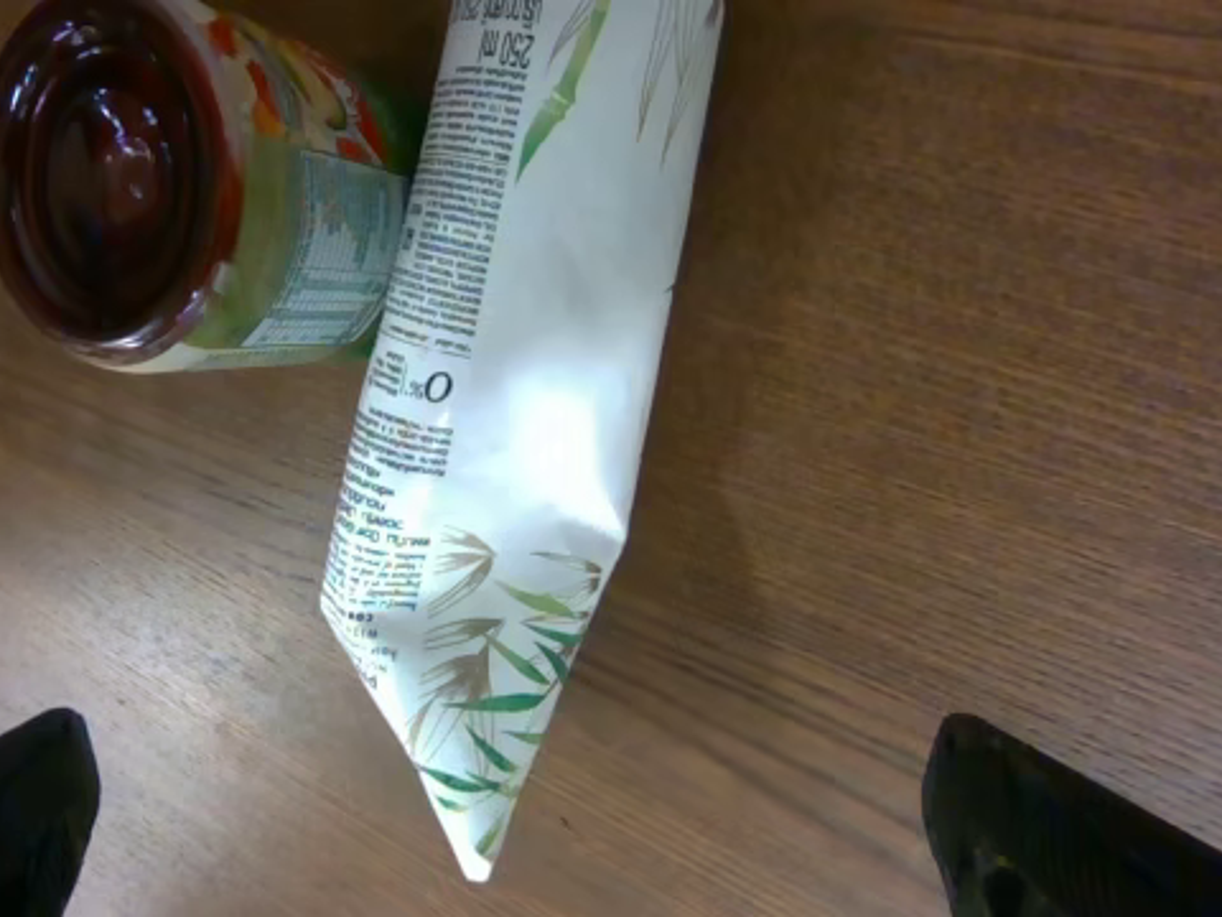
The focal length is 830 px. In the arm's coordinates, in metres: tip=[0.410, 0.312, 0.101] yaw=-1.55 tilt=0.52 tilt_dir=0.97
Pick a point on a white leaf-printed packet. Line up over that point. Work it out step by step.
White leaf-printed packet: at (518, 355)
Spot straight below the gripper: (697, 552)
Gap right in the image ≈ -0.025 m
Gap up in the image ≈ 0.046 m
Image right, in the arm's axes = (cos(yaw), sin(yaw)) = (cos(-1.55), sin(-1.55)) = (0.021, -1.000)
Image up, in the arm's axes = (-sin(yaw), cos(yaw)) = (1.000, 0.021)
Move = gap right · image right + gap up · image up = -0.025 · (0.021, -1.000) + 0.046 · (1.000, 0.021) = (0.045, 0.026) m
Goal = tip + move = (0.410, 0.312) + (0.045, 0.026) = (0.455, 0.338) m
Distance to move = √(0.045² + 0.026²) = 0.052 m
Already lined up (within 0.02 m)? 0.052 ≥ 0.02, so no
